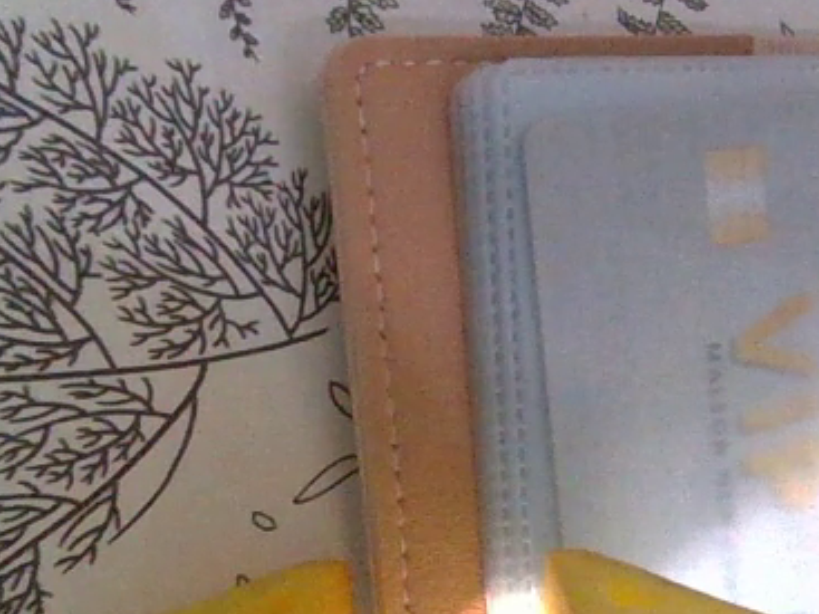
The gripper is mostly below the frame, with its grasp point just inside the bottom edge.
fingertips to the pale credit card @ (715, 369), forward component along the approach axis only, in centimetres? approx. 1.8 cm
How far do you have to raise or lower the gripper, in its own frame, to point straight at the card holder @ (413, 414), in centimetres? 1.9 cm up
What forward advance puts the fingertips level with the card holder @ (413, 414), in centimetres? approx. 0.8 cm
The pale credit card @ (715, 369) sideways from the fingers: how far, in centimetres? 3.1 cm to the right
how far left-right is the card holder @ (413, 414) relative to the hand
(Unit: centimetres) 0.4 cm to the left
I want to point straight at the pale credit card @ (715, 369). In my camera view, up or down? up
